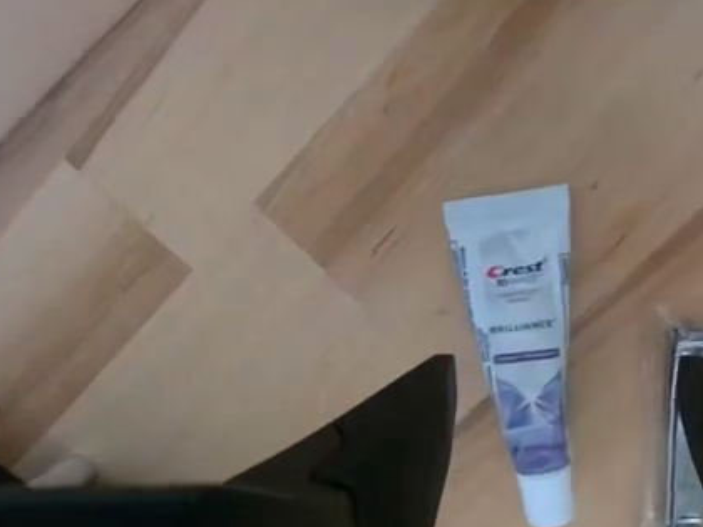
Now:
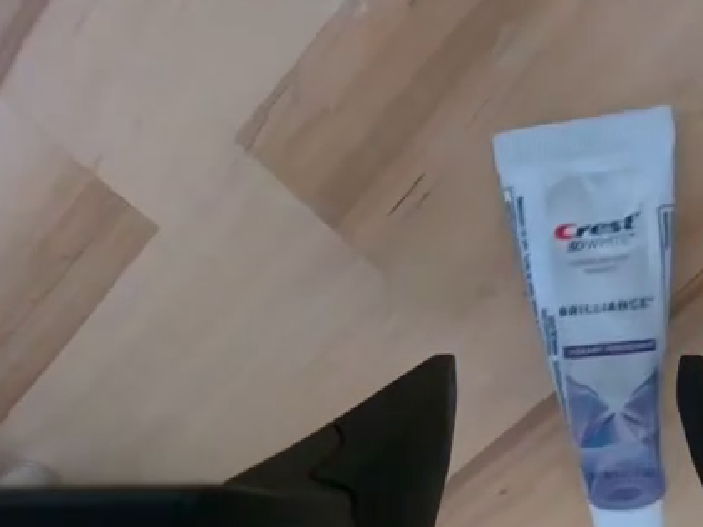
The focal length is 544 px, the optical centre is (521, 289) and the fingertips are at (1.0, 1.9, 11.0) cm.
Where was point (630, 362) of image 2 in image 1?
[541, 365]
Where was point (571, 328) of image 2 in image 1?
[499, 342]
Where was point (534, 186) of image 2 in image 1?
[473, 239]
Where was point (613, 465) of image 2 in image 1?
[531, 442]
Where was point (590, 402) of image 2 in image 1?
[512, 395]
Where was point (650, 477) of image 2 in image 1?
[558, 449]
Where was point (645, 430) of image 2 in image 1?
[552, 415]
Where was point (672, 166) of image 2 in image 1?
[569, 226]
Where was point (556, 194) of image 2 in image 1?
[488, 245]
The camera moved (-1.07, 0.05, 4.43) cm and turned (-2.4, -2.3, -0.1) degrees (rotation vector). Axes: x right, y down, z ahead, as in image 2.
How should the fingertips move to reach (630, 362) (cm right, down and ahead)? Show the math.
In image 1: (541, 365)
Lens distortion: small
Corrected for the turn = (541, 365) rotated by (2.4, 2.3, 0.1) degrees = (563, 342)
Disparity in x = 563 - 630 = -67 px
Pixels from centre = 563 - 521 = 42 px
Depth = (focal length × move right - pixels from centre × move ahead) / disparity = (544 × (-1.07) - 42 × 4.43) / (-67) = (-582.08 - 186.06) / (-67) = -768.14 / (-67) = 11.5 cm
Right of the camera = (x - centre x) × depth / focal length = (630 - 521) × 11.5 / 544 = 2.3 cm
Down from the camera = (y - centre y) × depth / focal length = (362 - 289) × 11.5 / 544 = 1.5 cm
From the fingertips = (right, down, depth) - fingertips = (2.3, 1.5, 11.5) - (1.0, 1.9, 11.0) = (1.3, -0.4, 0.5) cm
Would the fingertips close on that exact spot? maybe
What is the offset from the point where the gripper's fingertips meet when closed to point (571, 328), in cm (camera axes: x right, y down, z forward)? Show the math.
In image 1: (499, 342)
Lens distortion: small
Corrected for the turn = (499, 342) rotated by (2.4, 2.3, 0.1) degrees = (521, 319)
Disparity in x = 521 - 571 = -50 px
Pixels from centre = 521 - 521 = 0 px
Depth = (focal length × move right - pixels from centre × move ahead) / disparity = (544 × (-1.07) - 0 × 4.43) / (-50) = (-582.08 - 0) / (-50) = -582.08 / (-50) = 11.6 cm
Right of the camera = (x - centre x) × depth / focal length = (571 - 521) × 11.6 / 544 = 1.1 cm
Down from the camera = (y - centre y) × depth / focal length = (328 - 289) × 11.6 / 544 = 0.8 cm
From the fingertips = (right, down, depth) - fingertips = (1.1, 0.8, 11.6) - (1.0, 1.9, 11.0) = (0.1, -1.1, 0.6) cm
Would the fingertips close on that exact spot? maybe
